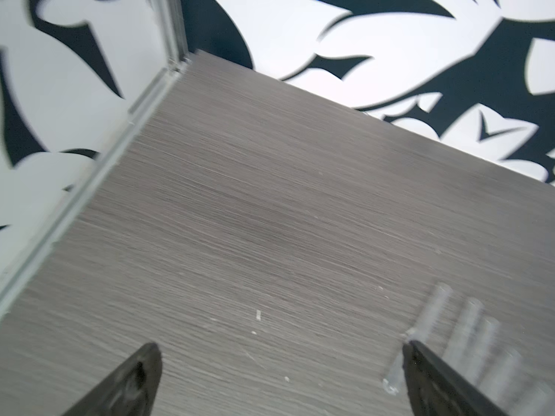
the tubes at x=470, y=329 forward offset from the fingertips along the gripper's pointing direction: 16.1 cm.
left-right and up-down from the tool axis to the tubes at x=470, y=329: Right: 25.1 cm; down: 17.4 cm.
